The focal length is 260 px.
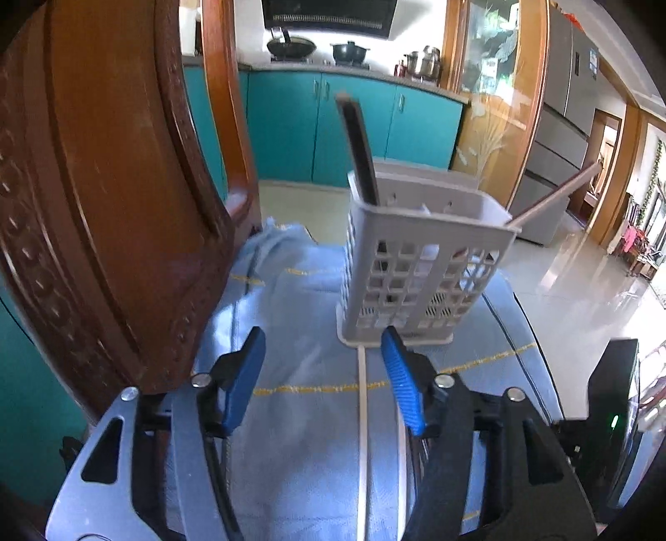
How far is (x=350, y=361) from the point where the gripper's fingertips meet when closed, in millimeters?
122

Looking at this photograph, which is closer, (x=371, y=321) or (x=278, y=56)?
(x=371, y=321)

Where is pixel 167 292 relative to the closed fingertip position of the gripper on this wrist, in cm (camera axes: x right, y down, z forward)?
(-9.6, -2.1, 0.8)

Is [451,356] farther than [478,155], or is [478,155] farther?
[478,155]

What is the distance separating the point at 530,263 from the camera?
4.042ft

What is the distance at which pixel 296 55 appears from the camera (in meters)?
1.090

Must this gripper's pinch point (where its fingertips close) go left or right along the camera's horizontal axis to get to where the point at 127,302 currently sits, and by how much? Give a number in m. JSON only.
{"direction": "left", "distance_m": 0.098}

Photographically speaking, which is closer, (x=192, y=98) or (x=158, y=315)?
(x=158, y=315)

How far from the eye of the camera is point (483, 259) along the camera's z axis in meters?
0.177

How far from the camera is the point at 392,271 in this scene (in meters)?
0.186

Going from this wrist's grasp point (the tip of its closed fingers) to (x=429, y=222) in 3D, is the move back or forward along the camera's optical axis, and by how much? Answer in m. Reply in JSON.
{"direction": "forward", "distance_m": 0.024}

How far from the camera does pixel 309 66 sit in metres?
1.024

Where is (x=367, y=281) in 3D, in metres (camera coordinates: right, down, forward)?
(0.035, 0.009, 0.194)

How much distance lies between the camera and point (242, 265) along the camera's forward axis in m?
0.304

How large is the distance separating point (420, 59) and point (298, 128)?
970mm

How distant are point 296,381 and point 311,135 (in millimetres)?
1373

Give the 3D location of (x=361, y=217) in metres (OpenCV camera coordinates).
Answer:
(0.025, -0.034, 0.160)

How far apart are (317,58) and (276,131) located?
612 millimetres

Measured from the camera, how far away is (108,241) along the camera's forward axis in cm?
8.9

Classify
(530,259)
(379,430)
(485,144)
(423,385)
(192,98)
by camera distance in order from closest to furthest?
1. (423,385)
2. (379,430)
3. (192,98)
4. (485,144)
5. (530,259)

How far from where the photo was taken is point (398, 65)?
125.7 cm

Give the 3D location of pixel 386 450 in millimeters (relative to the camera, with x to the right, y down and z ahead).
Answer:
(53, 149, 168)

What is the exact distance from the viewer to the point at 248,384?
87 mm

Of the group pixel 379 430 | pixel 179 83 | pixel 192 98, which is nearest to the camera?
pixel 179 83

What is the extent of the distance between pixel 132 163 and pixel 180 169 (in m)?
0.049

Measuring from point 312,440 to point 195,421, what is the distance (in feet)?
0.502

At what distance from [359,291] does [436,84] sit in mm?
1867
